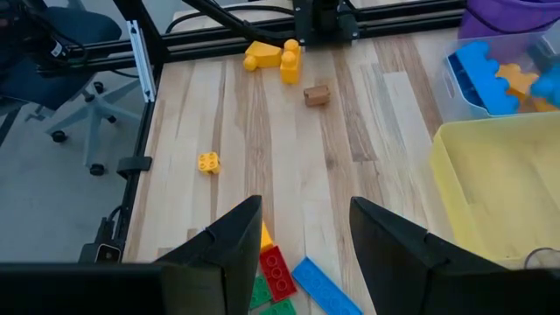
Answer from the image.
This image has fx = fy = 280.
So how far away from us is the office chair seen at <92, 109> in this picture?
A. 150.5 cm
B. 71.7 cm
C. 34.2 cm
A
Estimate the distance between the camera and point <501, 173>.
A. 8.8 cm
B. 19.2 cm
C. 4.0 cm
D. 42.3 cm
D
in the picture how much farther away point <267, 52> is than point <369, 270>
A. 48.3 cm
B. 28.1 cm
A
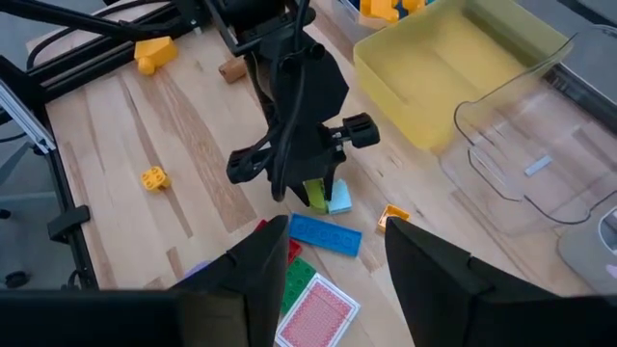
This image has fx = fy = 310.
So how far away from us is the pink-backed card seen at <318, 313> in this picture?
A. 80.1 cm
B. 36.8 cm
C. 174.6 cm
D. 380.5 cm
B
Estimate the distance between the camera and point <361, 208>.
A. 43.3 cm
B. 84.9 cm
A
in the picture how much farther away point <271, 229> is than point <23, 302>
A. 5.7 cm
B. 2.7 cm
A
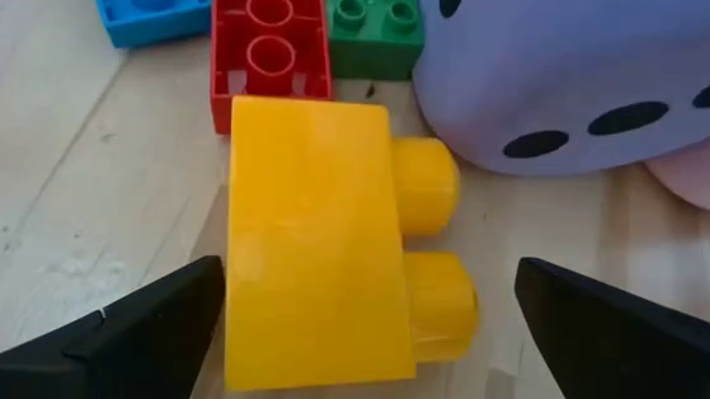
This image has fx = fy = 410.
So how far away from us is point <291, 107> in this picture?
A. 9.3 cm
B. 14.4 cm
A
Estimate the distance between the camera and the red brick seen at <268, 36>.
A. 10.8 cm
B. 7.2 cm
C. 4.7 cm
A
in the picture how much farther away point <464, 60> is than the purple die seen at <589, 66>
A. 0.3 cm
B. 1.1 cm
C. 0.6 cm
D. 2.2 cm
D
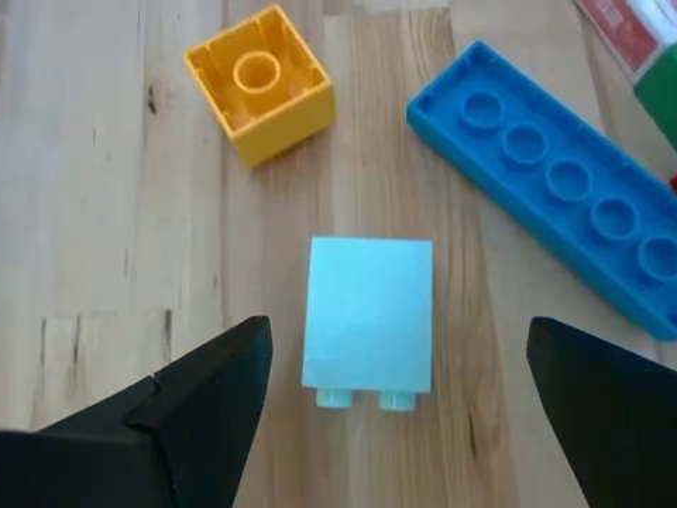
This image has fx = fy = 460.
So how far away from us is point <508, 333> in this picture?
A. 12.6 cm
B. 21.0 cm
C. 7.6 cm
A
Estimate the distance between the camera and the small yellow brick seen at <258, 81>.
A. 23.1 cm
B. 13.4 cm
B
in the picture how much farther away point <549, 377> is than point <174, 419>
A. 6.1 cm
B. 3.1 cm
B
